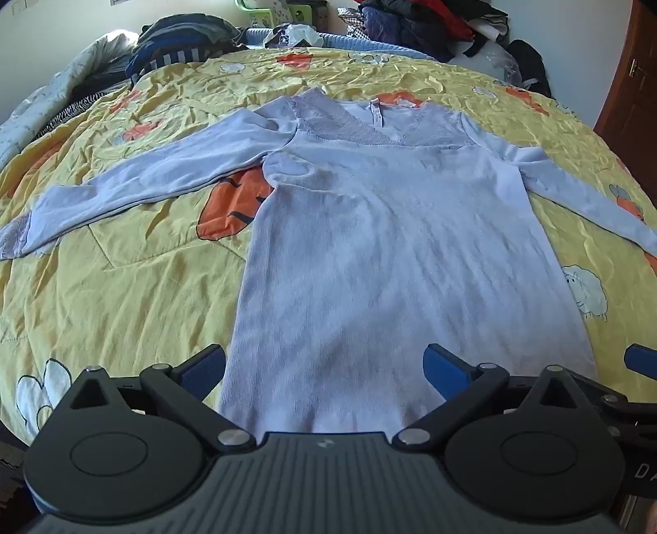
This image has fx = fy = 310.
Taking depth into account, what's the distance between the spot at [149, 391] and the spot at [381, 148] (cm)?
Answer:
Approx. 33.1 cm
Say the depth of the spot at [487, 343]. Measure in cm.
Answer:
Approx. 19.3 cm
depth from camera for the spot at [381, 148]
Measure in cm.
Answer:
Approx. 32.8 cm
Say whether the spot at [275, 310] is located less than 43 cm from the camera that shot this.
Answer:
Yes
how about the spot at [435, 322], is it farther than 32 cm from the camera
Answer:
No
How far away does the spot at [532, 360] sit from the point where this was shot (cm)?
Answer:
Approx. 18.3 cm
